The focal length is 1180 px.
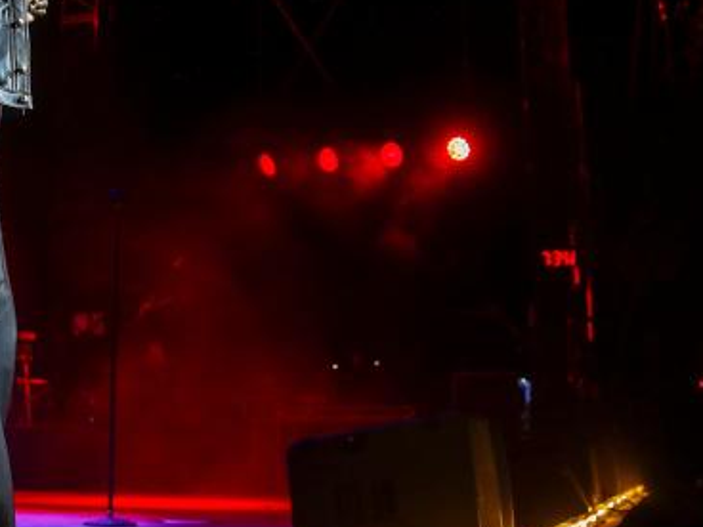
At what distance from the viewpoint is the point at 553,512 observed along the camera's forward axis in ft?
16.0

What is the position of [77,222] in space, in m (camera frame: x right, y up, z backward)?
(-2.69, 0.39, -11.38)

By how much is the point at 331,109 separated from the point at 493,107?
1513mm

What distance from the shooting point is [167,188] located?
1191cm

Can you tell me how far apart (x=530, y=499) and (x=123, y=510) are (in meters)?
2.39

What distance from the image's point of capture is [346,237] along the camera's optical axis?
11960 mm

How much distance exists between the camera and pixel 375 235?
38.9ft

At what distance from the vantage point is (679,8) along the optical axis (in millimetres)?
10746

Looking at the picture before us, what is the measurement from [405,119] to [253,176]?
5.37 ft

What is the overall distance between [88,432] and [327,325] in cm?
321

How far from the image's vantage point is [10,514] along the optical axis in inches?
87.1

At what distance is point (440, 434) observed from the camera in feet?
10.4

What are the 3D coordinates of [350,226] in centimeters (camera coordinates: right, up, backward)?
(-2, 38, -1193)

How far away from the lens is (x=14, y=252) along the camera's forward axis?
1172 cm

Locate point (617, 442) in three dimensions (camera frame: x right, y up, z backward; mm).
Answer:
(1651, -1117, -8044)

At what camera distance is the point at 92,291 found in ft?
37.4
